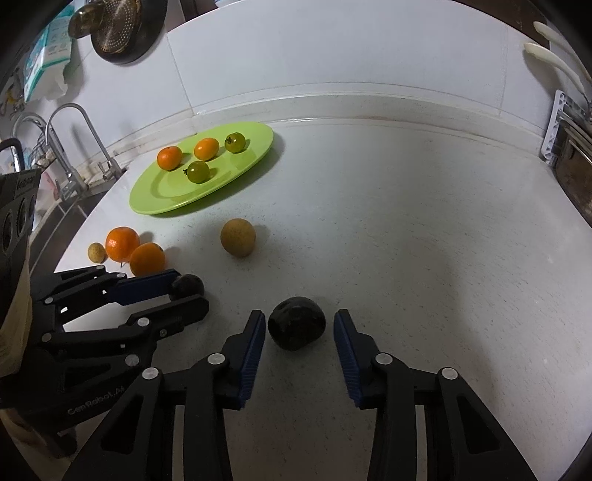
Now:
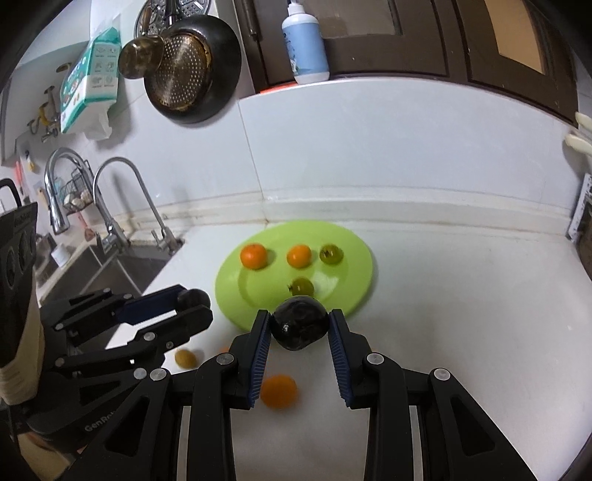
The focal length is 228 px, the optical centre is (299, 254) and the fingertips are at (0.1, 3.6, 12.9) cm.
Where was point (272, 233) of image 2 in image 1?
[193, 139]
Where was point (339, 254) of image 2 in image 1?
[243, 140]
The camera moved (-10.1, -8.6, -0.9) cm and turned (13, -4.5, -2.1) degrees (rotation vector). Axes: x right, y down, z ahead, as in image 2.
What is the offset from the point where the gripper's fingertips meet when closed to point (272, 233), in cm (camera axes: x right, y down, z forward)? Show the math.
Same point in image 1: (193, 139)
Lens distortion: too large to triangulate
Estimated depth ~ 37.9 cm
Right of the camera = (x - centre x) * depth / focal length = (272 - 299) * 37.9 / 228 = -4.5 cm
Down from the camera = (y - centre y) * depth / focal length = (233 - 254) * 37.9 / 228 = -3.5 cm
From the fingertips = (right, down, depth) - fingertips = (-4.5, -3.5, 37.9) - (0.1, 3.6, 12.9) = (-4.6, -7.1, 25.0) cm
Would the fingertips close on that exact spot? no
